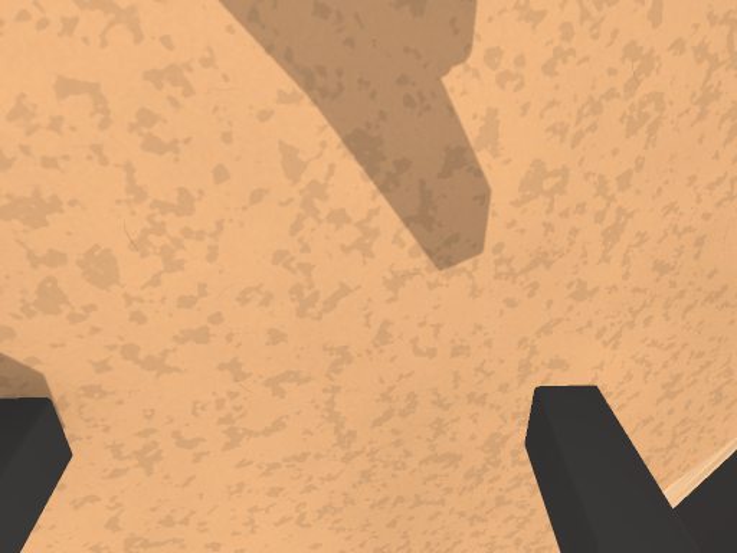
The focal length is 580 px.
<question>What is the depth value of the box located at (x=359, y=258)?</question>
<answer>0.091 m.</answer>
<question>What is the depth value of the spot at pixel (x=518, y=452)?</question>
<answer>0.136 m.</answer>
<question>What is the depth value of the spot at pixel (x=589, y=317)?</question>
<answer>0.118 m.</answer>
